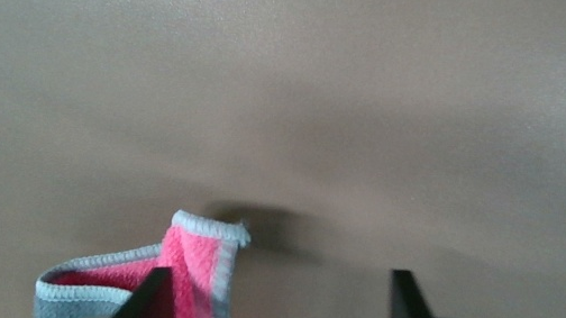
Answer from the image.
Say whether the arm needs to shift left or right to align with the towel located at <194, 305>. -> left
